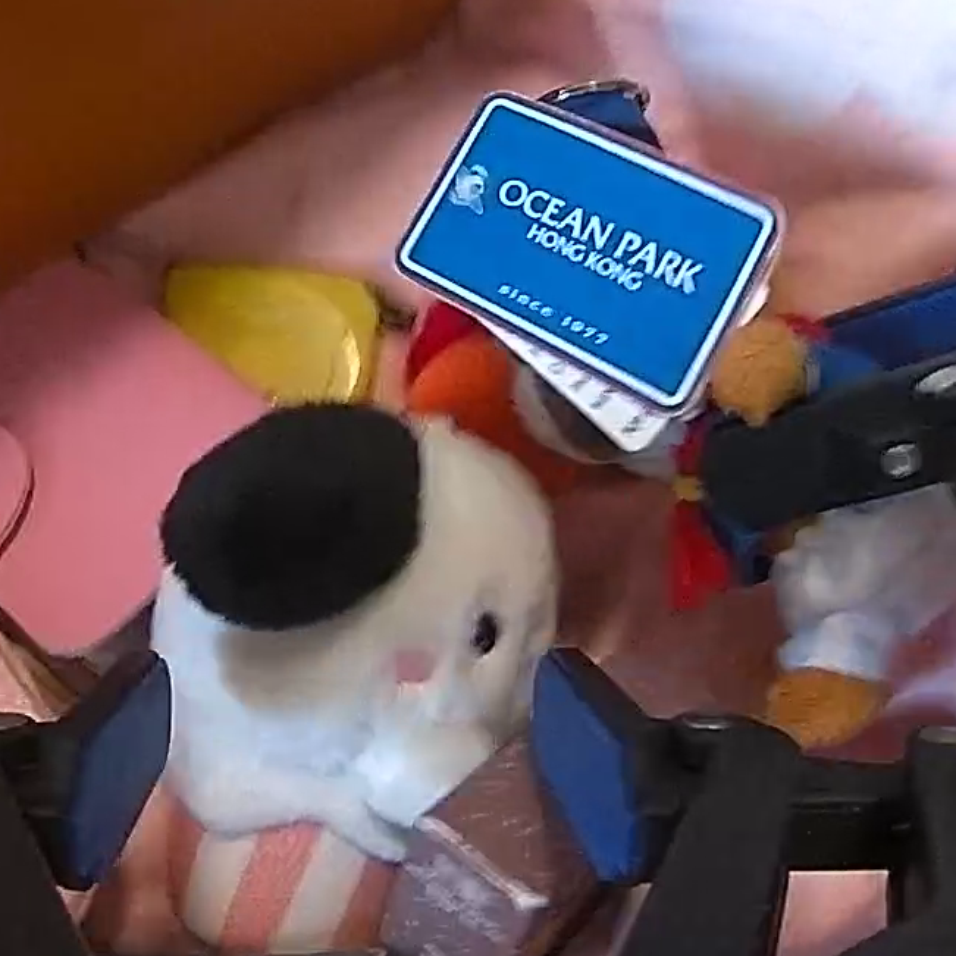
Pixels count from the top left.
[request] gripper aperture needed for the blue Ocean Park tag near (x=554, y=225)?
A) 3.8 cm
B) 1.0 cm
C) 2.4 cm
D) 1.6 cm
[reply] A) 3.8 cm
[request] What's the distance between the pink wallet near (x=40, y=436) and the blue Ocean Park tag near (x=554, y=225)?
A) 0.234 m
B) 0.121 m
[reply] B) 0.121 m
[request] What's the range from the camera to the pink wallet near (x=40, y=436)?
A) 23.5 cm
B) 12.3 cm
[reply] A) 23.5 cm
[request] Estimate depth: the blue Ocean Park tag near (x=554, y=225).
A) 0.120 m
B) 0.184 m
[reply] B) 0.184 m
